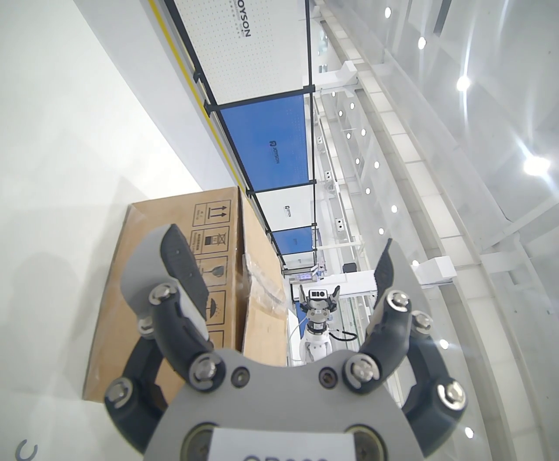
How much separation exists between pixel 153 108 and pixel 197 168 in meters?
0.593

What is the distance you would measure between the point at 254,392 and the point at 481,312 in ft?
18.540

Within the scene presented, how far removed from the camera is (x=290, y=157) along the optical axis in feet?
9.669

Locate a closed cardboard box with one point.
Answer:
(257, 314)

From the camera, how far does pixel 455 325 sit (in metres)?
4.426

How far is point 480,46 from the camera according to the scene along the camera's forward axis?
3105mm

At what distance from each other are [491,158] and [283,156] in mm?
3839

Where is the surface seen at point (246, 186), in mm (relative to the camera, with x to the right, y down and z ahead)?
(-644, -750, 3510)

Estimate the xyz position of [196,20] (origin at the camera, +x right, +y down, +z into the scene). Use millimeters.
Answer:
(-744, -1747, 1611)

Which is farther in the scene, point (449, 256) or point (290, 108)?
point (449, 256)

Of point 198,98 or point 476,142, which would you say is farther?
point 476,142

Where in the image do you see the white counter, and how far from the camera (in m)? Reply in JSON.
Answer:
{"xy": [65, 173], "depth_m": 0.209}

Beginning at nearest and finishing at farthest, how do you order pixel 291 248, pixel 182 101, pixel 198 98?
pixel 182 101 < pixel 198 98 < pixel 291 248

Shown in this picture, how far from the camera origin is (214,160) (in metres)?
2.340

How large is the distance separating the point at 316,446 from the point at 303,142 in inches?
116.30

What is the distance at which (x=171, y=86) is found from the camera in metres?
1.604

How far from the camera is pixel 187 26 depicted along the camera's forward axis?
1.640 meters

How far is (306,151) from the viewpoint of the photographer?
2866 mm

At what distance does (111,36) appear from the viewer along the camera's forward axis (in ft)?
3.333
